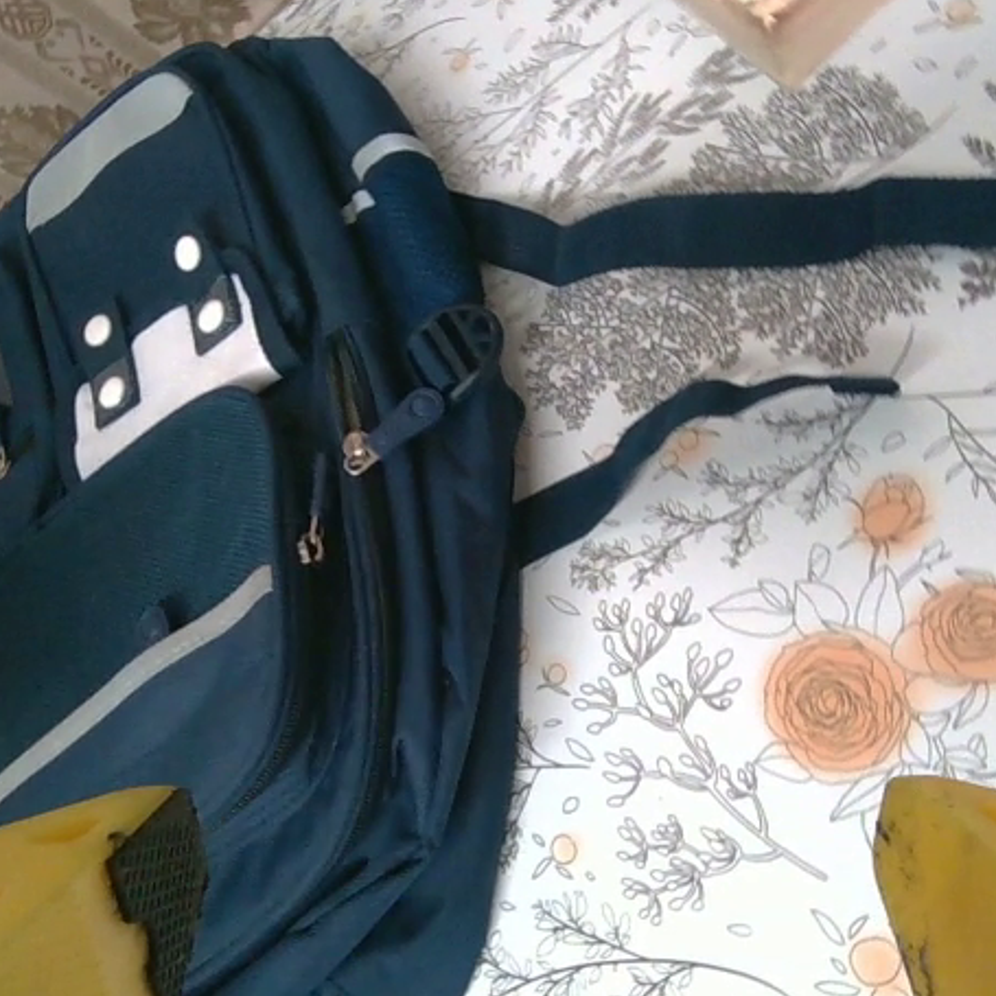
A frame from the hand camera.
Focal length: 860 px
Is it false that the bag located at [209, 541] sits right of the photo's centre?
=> yes
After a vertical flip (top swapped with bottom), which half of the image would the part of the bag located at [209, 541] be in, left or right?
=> left
